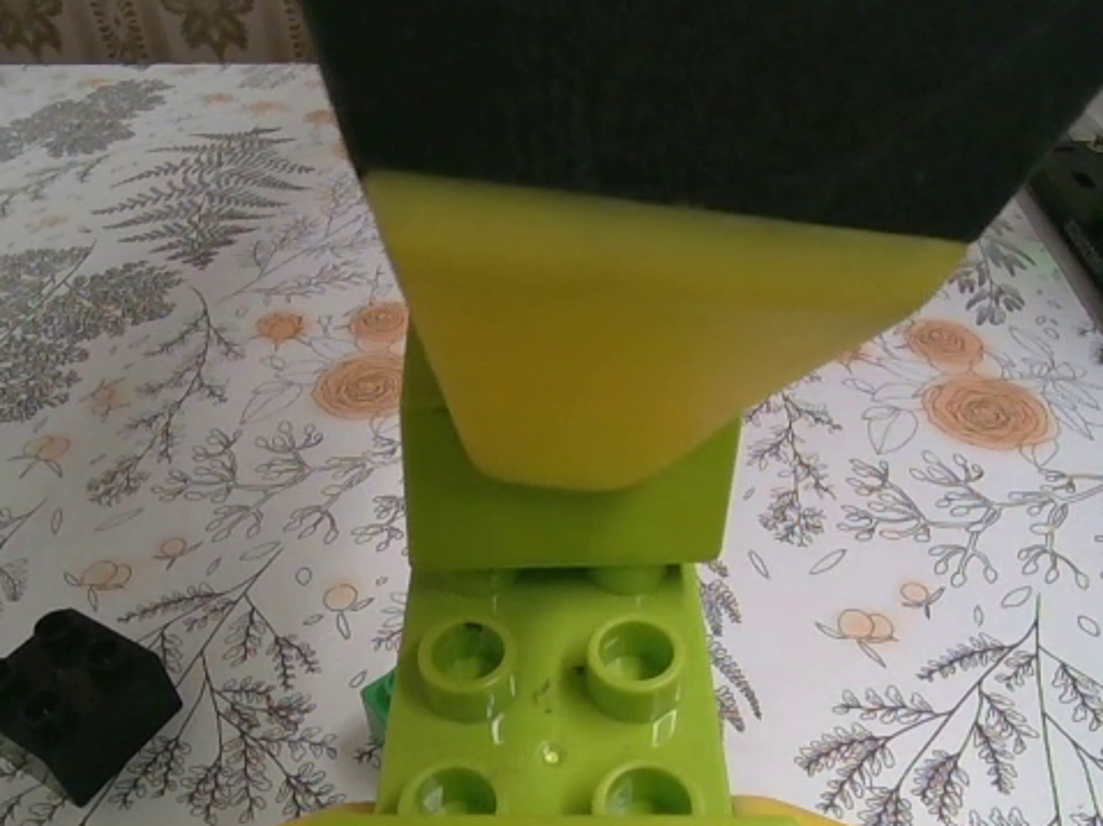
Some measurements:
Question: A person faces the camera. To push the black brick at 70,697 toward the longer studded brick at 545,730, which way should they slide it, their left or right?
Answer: left

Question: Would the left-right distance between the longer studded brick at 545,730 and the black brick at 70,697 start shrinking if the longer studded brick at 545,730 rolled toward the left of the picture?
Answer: yes

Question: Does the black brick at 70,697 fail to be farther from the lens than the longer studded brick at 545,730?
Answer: no

